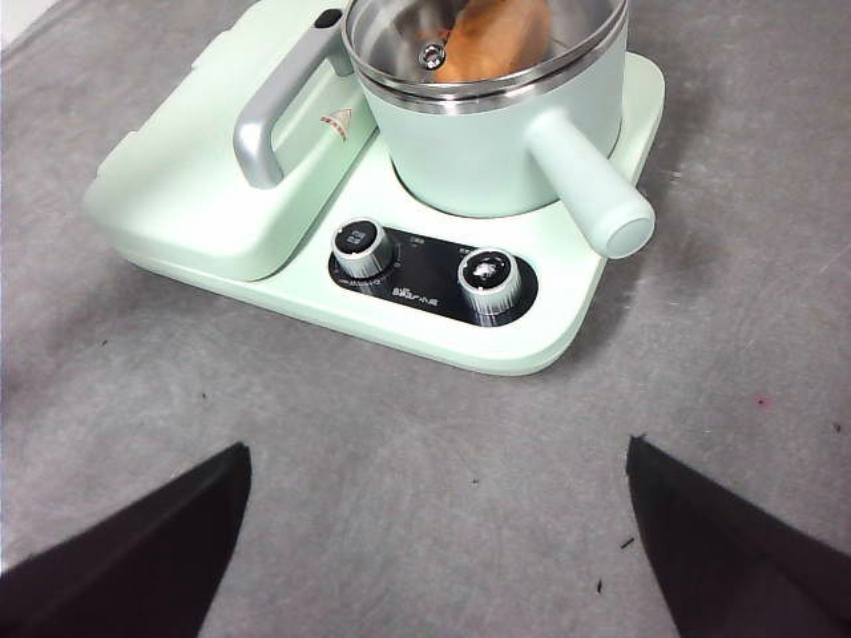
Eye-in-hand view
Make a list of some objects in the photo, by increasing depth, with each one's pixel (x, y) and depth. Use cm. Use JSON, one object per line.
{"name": "mint green pot", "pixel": [519, 145], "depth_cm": 32.0}
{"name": "orange-brown food item", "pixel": [488, 39], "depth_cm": 33.2}
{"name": "mint green electric cooker", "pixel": [313, 164], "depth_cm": 39.0}

